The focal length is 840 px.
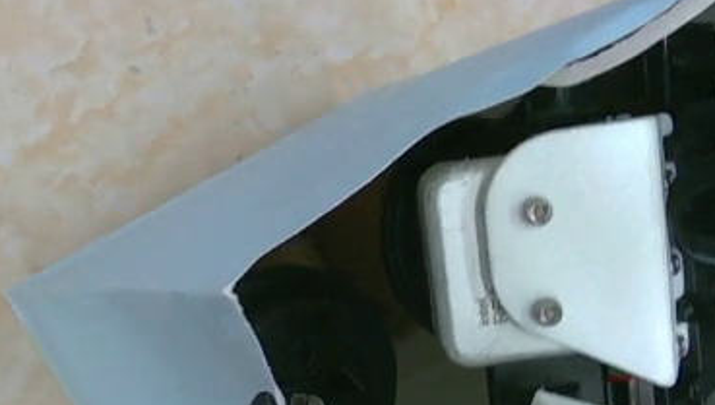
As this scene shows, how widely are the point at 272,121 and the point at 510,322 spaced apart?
298 mm

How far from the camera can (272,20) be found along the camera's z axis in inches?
18.33

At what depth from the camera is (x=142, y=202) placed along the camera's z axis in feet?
1.348

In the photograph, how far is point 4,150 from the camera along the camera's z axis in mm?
393

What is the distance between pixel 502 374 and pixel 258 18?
1.090 feet

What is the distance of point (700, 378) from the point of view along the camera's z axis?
0.210m

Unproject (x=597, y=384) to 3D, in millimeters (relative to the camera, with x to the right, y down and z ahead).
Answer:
(48, 37, 170)

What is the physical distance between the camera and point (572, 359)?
0.559 ft

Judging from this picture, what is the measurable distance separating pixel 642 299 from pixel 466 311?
34 millimetres

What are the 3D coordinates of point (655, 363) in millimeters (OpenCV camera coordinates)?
(58, 32, 166)

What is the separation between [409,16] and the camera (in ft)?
1.638

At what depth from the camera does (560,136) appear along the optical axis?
0.545ft

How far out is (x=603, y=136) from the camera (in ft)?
0.544

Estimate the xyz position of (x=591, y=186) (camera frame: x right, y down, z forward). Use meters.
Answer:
(0.044, -0.002, 0.166)

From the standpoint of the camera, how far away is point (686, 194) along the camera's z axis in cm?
21.2

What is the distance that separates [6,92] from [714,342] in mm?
331
